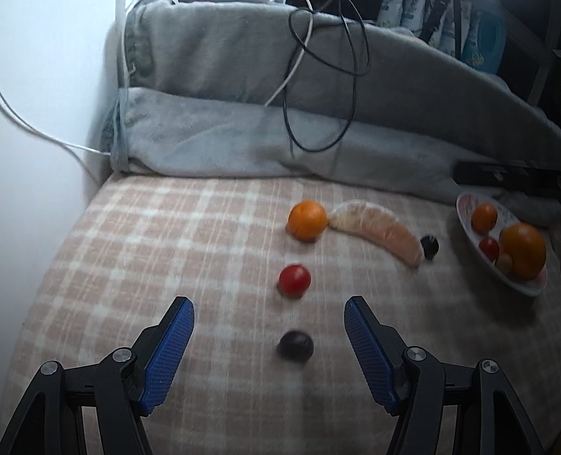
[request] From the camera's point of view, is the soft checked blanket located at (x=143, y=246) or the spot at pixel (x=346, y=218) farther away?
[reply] The spot at pixel (x=346, y=218).
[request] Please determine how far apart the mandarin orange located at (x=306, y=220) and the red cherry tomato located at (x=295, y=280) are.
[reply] 61mm.
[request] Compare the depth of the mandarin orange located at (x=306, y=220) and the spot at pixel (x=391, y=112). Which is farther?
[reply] The spot at pixel (x=391, y=112).
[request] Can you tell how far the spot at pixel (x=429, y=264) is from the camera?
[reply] 260mm.
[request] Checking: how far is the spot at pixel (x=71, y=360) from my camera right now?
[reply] 134mm.
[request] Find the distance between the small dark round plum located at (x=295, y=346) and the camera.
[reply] 166mm.
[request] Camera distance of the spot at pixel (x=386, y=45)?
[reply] 257mm.
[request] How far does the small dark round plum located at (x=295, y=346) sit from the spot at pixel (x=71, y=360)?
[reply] 164mm.
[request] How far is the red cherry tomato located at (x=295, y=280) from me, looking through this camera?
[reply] 204mm.
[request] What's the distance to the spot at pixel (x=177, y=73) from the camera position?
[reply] 280mm.
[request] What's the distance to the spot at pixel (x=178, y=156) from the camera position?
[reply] 290mm.
